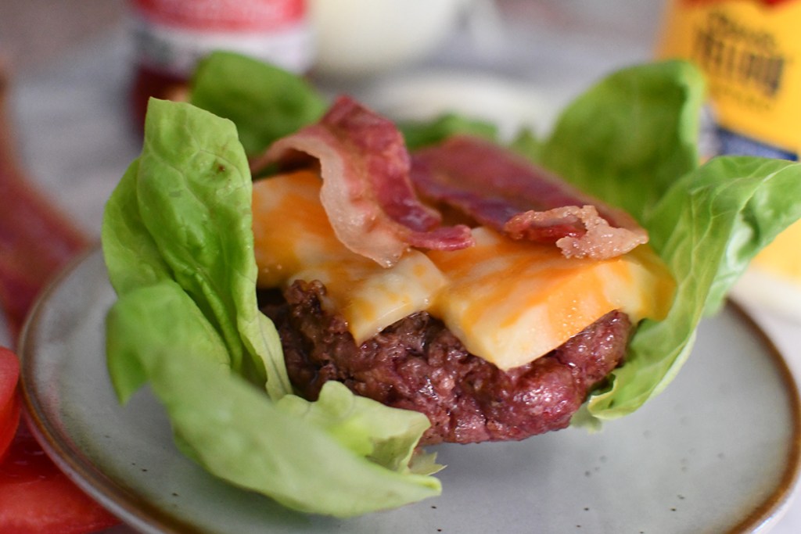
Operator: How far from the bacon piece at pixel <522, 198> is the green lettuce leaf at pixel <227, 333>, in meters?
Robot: Roughly 0.096 meters.
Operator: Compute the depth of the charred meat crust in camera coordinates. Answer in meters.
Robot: Roughly 0.322 meters.
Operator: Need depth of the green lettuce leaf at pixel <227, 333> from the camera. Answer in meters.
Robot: Roughly 0.329 meters.
